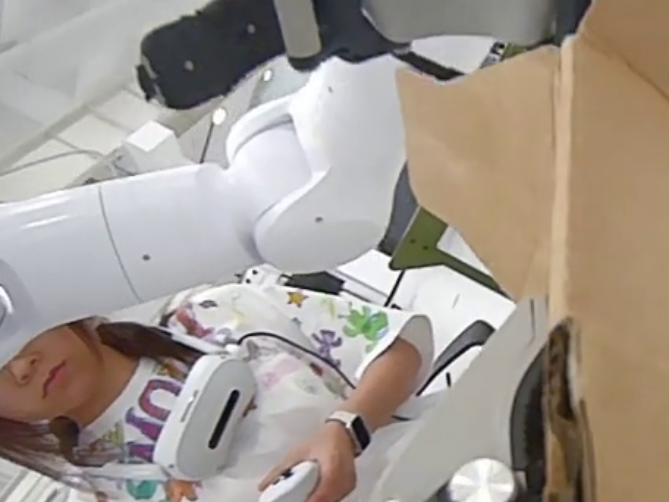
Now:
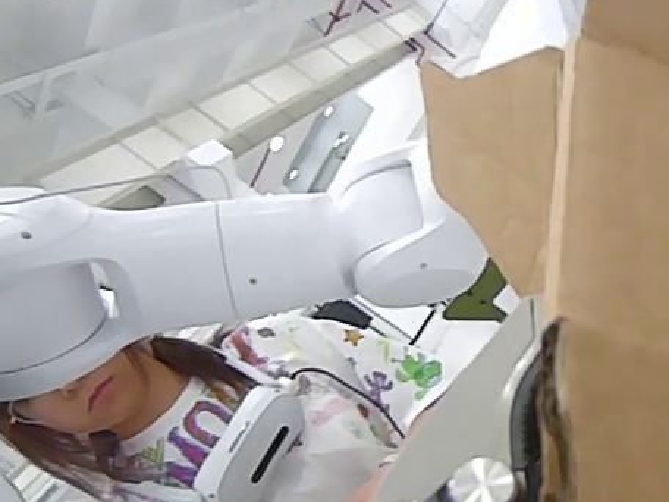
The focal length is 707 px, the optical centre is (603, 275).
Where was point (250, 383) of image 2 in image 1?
[197, 355]
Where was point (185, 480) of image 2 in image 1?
[145, 456]
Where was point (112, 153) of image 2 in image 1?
[49, 149]
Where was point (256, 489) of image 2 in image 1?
[215, 455]
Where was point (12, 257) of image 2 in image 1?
out of view
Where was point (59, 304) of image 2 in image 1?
out of view
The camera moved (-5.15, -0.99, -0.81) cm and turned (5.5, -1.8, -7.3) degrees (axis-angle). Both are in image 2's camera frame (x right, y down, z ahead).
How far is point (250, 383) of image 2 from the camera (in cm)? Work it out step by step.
Match in image 1: (197, 355)
Lens distortion: too large to triangulate
Estimated depth ≈ 86.5 cm
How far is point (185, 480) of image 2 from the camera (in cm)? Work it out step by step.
Match in image 1: (145, 456)
Lens distortion: too large to triangulate
Estimated depth ≈ 79.5 cm
